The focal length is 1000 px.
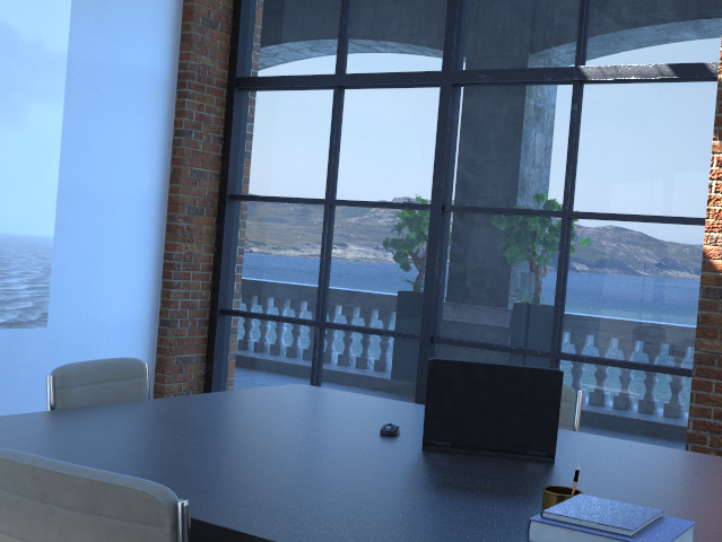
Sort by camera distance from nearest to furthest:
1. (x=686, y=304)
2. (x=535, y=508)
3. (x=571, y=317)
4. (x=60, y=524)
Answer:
(x=60, y=524) < (x=535, y=508) < (x=686, y=304) < (x=571, y=317)

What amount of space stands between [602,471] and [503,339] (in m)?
3.25

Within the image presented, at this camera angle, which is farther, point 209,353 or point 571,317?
point 209,353

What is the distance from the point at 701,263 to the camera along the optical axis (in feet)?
17.8

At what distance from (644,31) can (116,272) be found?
3.66 meters

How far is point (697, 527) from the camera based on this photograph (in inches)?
89.8

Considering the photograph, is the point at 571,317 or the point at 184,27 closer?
the point at 571,317

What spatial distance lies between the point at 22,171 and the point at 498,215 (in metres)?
2.87

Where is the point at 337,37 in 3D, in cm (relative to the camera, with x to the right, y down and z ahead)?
(-16, -159, 684)

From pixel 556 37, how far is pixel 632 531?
15.1 ft

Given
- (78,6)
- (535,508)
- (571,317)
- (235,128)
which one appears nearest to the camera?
(535,508)

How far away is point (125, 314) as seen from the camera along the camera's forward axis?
6774mm

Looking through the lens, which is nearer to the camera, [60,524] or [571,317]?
[60,524]

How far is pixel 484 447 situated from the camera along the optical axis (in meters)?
2.92

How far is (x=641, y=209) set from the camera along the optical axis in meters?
5.62

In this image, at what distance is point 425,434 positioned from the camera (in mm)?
2937

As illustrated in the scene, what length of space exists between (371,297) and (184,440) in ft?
12.6

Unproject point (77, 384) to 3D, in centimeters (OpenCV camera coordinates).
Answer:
(-95, 38, 341)

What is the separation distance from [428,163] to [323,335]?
1393 mm

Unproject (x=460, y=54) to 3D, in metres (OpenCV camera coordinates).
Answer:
(0.63, -1.37, 6.30)

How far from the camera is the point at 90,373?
349 centimetres

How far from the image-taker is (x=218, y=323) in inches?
286

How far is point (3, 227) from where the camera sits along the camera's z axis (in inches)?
234
